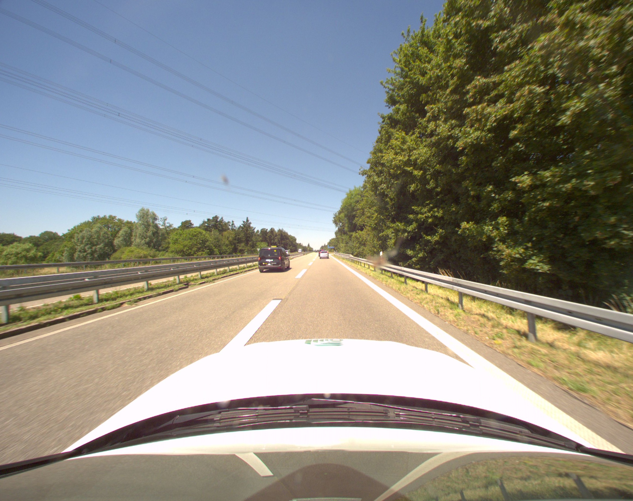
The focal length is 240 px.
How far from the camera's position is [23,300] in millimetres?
5214

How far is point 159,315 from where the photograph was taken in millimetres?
5878

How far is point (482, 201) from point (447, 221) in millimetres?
2496

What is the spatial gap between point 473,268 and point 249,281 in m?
10.3

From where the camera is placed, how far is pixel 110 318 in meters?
5.73

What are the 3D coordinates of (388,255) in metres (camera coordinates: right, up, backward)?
(4.47, -0.39, -15.64)

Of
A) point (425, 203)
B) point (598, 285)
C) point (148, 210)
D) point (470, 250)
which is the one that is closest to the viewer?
point (598, 285)

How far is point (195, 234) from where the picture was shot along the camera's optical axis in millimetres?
77581

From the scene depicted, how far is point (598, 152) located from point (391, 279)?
815 centimetres

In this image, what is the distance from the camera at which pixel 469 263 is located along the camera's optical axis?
9541mm

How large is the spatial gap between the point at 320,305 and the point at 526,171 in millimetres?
6526

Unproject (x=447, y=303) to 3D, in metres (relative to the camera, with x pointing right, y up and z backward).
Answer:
(3.35, -1.43, -6.29)

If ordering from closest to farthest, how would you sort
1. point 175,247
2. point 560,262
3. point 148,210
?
point 560,262 < point 175,247 < point 148,210

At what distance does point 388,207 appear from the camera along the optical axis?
47.0ft

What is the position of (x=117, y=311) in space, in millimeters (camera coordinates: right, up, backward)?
(-5474, -1655, -6382)

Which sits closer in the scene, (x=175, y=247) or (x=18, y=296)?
(x=18, y=296)

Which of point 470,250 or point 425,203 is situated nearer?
point 470,250

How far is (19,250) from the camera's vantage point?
153 feet

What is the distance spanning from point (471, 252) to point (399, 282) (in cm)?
296

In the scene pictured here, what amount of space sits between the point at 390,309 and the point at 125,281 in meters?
8.53

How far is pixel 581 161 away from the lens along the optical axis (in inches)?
182

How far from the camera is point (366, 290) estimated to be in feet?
30.4
